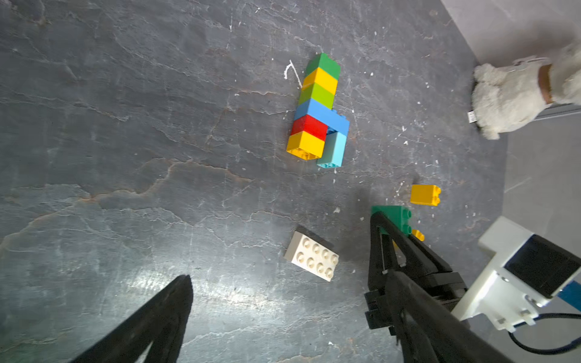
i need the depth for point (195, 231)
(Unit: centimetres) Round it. 20 cm.
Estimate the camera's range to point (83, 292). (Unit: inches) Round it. 6 in.
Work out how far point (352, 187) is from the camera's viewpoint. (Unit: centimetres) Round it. 30 cm.
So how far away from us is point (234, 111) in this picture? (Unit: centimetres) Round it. 22 cm.
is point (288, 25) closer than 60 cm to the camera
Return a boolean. True
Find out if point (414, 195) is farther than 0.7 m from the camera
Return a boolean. False
